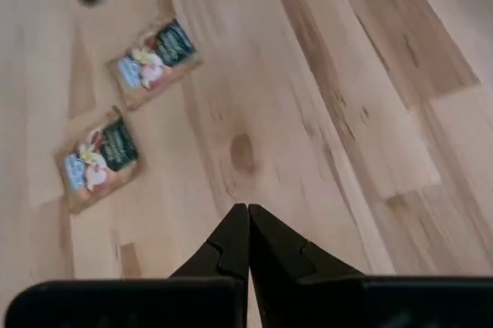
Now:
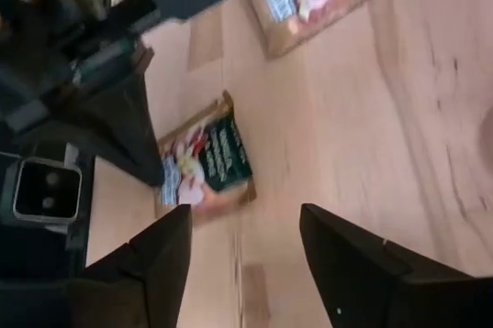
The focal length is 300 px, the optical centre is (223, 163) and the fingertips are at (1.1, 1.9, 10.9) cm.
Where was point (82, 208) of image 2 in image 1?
out of view
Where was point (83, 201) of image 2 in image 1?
out of view
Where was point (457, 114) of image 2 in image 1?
[221, 141]
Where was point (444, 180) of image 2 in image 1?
[219, 176]
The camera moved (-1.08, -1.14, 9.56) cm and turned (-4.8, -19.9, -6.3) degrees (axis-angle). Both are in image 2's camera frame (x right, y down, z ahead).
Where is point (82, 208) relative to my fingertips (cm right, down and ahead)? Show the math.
Same point in image 1: out of view, so can't triangulate
Depth ≈ 22.8 cm
Right of the camera = (x - centre x) × depth / focal length = (82 - 223) × 22.8 / 300 = -10.7 cm
Down from the camera = (y - centre y) × depth / focal length = (208 - 163) × 22.8 / 300 = 3.4 cm
Offset = (right, down, depth) - fingertips = (-10.7, 3.4, 22.8) - (1.1, 1.9, 10.9) = (-11.8, 1.5, 11.9) cm
Between the fingers? no
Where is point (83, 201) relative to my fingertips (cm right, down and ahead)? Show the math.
Same point in image 1: out of view, so can't triangulate
Depth ≈ 23.0 cm
Right of the camera = (x - centre x) × depth / focal length = (83 - 223) × 23.0 / 300 = -10.7 cm
Down from the camera = (y - centre y) × depth / focal length = (201 - 163) × 23.0 / 300 = 2.9 cm
Offset = (right, down, depth) - fingertips = (-10.7, 2.9, 23.0) - (1.1, 1.9, 10.9) = (-11.8, 1.0, 12.1) cm
Between the fingers? no
